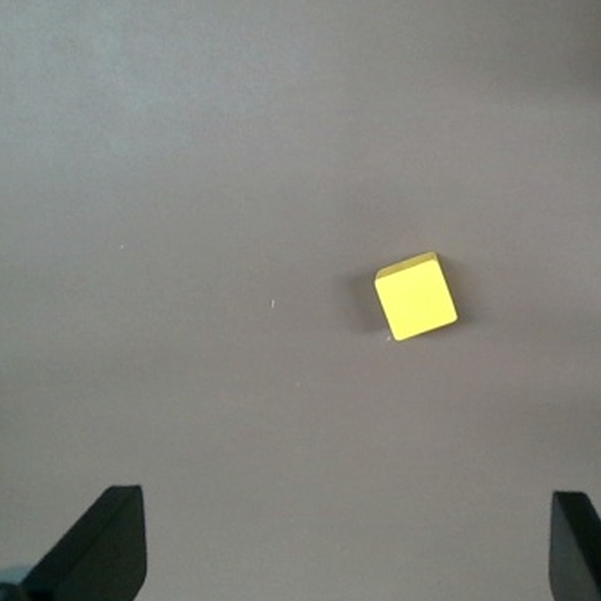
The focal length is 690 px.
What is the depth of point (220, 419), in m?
0.578
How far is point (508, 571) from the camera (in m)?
0.591
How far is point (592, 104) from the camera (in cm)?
53.7
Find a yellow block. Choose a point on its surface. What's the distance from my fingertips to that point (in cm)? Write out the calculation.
Where the fingertips would meet: pixel (354, 508), depth ≈ 16.4 cm
Yellow block: pixel (415, 301), depth ≈ 50.9 cm
Forward = object depth − fingertip depth = 50.9 − 16.4 = 34.5 cm
Right of the fingertips ≈ 2.3 cm
Down from the fingertips ≈ -2.7 cm
Total distance = √(forward² + right² + down²) = √(34.5² + 2.3² + (-2.7)²) = 34.7 cm
